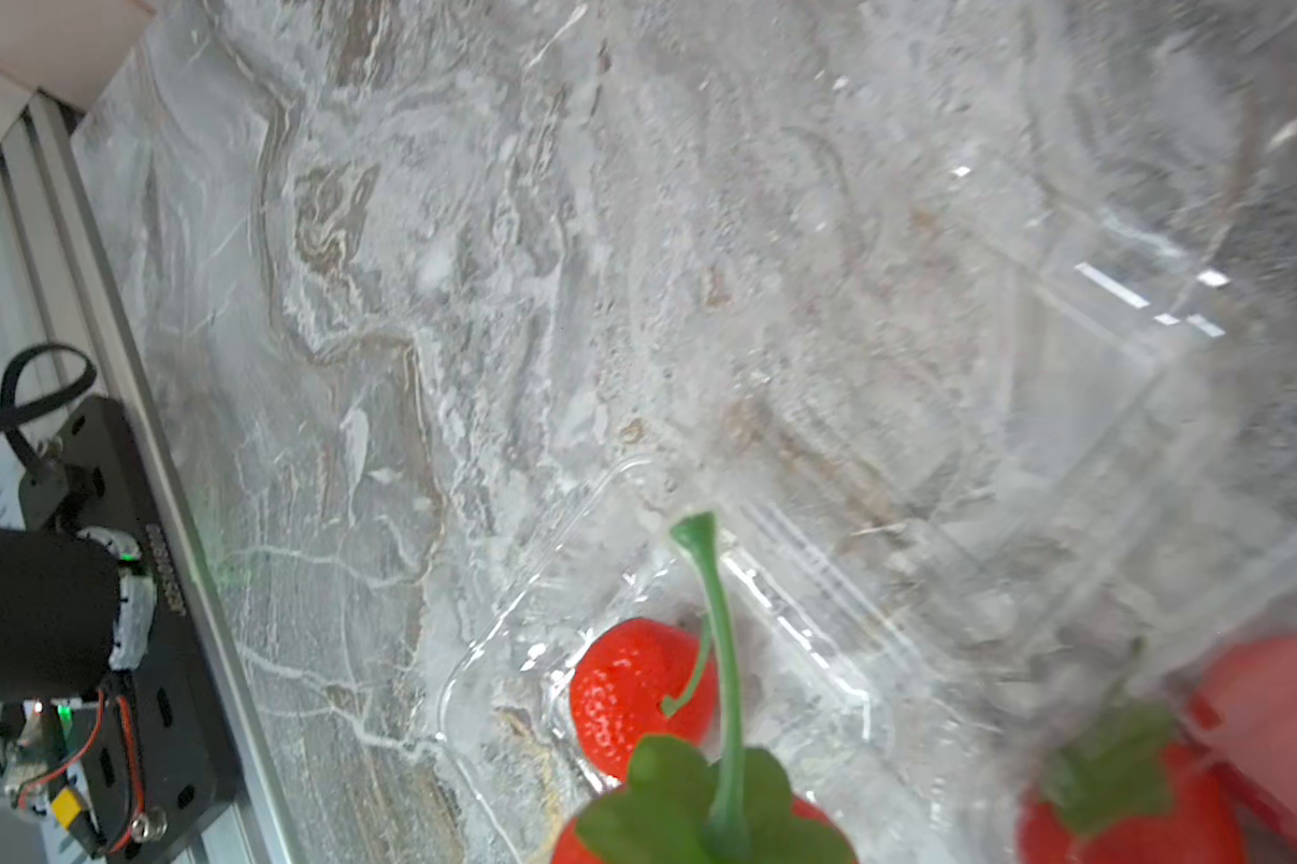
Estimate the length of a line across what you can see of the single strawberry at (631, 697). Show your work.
True size ≈ 3.4 cm
Opposite edges: (573, 725), (695, 668)
Size in pixels = sqrt((695 - 573)^2 + (725 - 668)^2) = 135 px
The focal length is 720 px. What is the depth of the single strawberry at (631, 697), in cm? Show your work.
Depth = focal length * true size / size in pixels = 720 * 3.4 / 135 = 18.1 cm
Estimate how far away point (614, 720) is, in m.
0.178
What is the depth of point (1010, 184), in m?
0.190
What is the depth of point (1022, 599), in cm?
17.5
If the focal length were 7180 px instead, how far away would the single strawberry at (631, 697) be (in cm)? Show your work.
Depth = focal length * true size / size in pixels = 7180 * 3.4 / 135 = 180.8 cm
